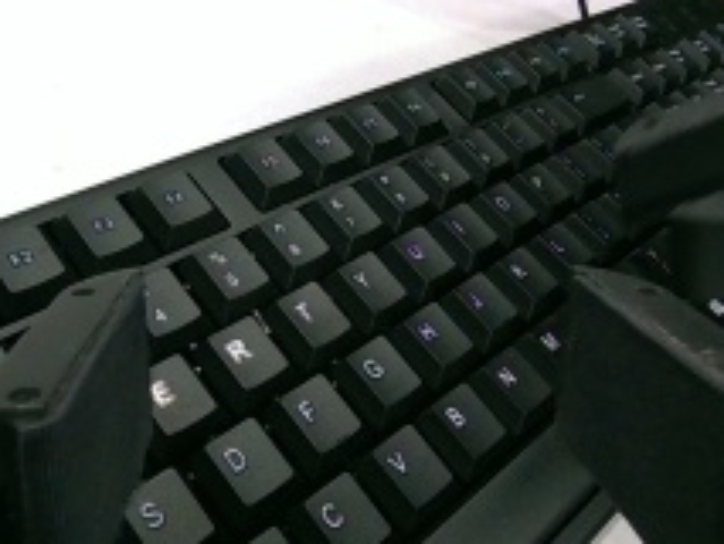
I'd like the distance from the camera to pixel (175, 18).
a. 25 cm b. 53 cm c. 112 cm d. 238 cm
a

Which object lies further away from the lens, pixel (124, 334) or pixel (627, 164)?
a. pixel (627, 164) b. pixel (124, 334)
a

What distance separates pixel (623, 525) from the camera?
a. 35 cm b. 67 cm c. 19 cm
c

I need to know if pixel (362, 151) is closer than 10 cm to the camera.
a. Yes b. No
b

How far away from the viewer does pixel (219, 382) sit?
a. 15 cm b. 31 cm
a

